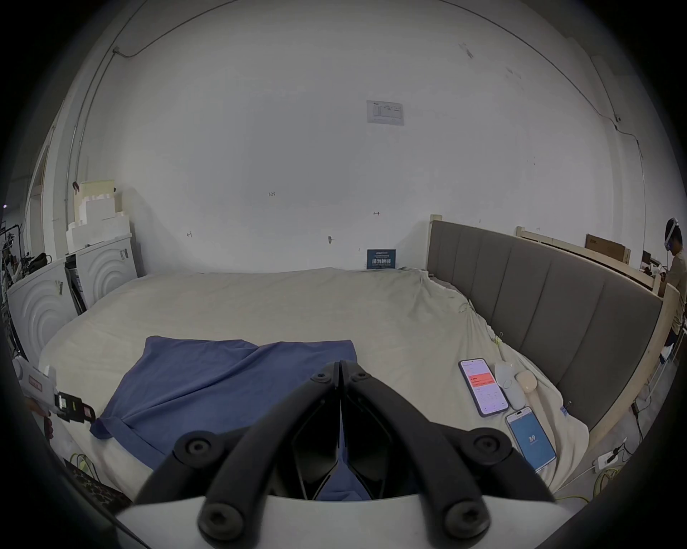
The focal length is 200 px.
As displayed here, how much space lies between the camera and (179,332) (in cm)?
51.0

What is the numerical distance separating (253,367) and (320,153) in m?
1.085

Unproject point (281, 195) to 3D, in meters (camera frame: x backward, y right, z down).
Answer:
(-1.080, -0.358, -0.458)

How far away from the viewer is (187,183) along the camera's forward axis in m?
1.005

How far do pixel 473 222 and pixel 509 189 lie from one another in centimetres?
43.6

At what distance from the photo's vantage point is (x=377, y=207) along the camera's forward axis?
1122 mm

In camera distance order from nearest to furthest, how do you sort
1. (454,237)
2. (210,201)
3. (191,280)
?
(454,237) < (191,280) < (210,201)

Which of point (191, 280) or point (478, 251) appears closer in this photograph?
point (478, 251)

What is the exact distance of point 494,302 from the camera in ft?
1.740

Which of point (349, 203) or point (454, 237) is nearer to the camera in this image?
point (454, 237)

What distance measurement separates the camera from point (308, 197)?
1.092 m

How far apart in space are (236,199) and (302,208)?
42.4 centimetres

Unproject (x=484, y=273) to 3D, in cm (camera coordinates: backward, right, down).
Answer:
(-59.4, 48.3, -0.4)

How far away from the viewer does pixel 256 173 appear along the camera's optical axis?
1.028 metres

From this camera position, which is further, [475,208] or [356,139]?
[475,208]

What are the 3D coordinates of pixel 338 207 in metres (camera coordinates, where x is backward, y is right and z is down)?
(-1.117, -0.030, -0.383)

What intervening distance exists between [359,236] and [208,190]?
1.016 metres

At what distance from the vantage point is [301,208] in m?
1.110

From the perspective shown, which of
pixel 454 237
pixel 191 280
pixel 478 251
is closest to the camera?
pixel 478 251

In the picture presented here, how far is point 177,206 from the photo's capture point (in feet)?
3.443

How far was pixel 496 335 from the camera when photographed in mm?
463

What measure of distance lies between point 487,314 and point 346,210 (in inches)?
34.82

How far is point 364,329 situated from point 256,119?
1285 mm
